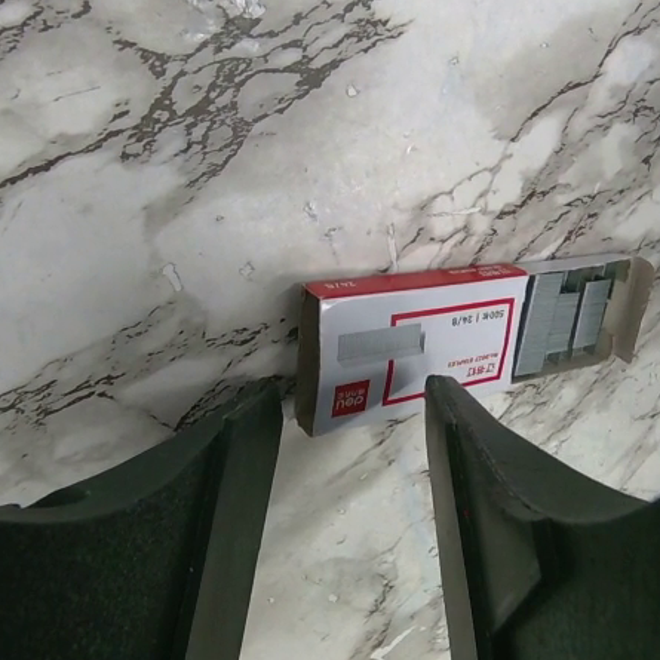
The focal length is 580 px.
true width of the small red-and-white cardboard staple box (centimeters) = 3.8
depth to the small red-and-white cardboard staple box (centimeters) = 15.2
